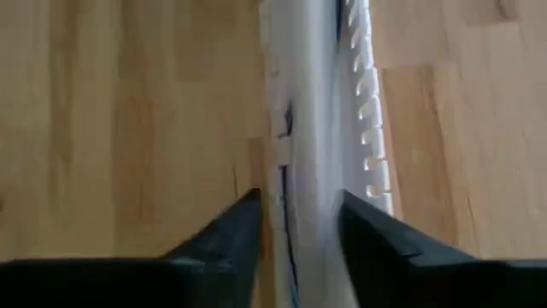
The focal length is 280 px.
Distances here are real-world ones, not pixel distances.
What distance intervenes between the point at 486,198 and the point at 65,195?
0.831 ft

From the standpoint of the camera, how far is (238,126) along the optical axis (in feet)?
0.557

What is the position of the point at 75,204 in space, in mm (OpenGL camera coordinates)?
(-125, -31, -173)

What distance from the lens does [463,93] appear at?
0.529ft

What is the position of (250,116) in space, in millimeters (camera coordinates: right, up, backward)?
(-14, 23, -170)

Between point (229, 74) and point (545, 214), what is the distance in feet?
0.648

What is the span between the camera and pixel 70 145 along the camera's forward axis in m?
0.177

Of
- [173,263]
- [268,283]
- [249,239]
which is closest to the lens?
[173,263]

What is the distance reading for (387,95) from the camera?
165 millimetres

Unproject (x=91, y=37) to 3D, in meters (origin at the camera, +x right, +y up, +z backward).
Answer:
(-0.123, 0.079, -0.184)

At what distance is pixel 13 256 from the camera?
6.79 inches

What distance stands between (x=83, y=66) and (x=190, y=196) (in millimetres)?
114

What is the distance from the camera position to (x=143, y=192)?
0.170 metres

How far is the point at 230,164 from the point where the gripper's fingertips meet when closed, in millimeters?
70

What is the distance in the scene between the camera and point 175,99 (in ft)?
0.573

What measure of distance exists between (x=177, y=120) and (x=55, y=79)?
3.57 inches

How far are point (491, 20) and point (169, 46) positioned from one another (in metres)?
0.200

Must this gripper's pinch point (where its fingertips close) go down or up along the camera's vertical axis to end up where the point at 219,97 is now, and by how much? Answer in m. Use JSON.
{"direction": "up", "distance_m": 0.055}

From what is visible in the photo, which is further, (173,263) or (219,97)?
(219,97)

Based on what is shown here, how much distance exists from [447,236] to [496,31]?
0.411ft

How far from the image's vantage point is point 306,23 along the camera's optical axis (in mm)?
135

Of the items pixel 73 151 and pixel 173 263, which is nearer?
pixel 173 263

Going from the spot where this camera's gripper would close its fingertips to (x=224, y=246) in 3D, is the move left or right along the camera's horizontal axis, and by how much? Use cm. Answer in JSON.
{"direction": "left", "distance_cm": 2.1}

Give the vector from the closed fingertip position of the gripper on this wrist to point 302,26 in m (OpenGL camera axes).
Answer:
(0.004, 0.081, -0.026)

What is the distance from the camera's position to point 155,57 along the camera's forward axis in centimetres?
17.9

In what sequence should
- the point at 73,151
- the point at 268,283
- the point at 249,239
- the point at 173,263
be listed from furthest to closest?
the point at 73,151, the point at 268,283, the point at 249,239, the point at 173,263

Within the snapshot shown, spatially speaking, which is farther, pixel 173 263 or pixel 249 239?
pixel 249 239
